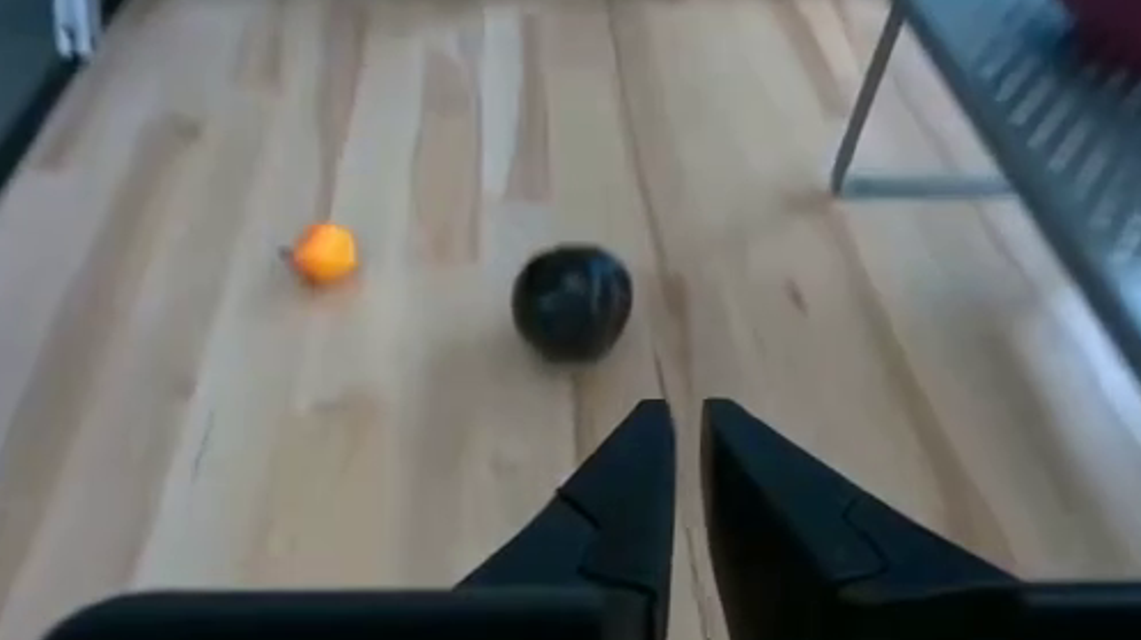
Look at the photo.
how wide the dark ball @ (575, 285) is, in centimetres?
Around 5.5 cm.
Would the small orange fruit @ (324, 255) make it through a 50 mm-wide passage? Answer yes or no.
Yes.
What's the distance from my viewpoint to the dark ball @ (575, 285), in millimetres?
Around 342 mm.
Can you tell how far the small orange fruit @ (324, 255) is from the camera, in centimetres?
Around 39.1 cm.
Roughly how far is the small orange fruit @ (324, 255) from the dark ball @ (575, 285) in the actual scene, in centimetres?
Around 14.5 cm.
